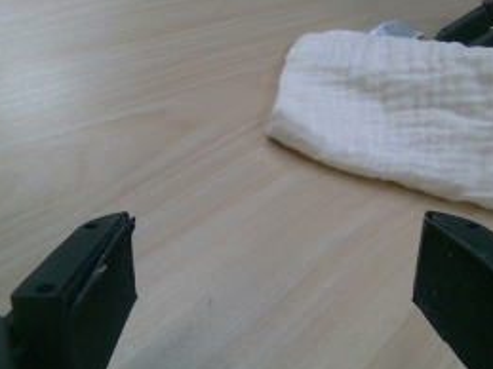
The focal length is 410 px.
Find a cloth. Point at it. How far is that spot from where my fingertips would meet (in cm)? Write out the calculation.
Where the fingertips would meet: pixel (269, 238), depth ≈ 11.4 cm
Cloth: pixel (442, 116), depth ≈ 22.5 cm
Forward = object depth - fingertip depth = 22.5 - 11.4 = 11.1 cm
Right of the fingertips ≈ 10.4 cm
Down from the fingertips ≈ -5.9 cm
Distance = √(forward² + right² + down²) = √(11.1² + 10.4² + (-5.9)²) = 16.3 cm
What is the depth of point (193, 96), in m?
0.229
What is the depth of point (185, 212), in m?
0.177
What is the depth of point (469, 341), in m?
0.081
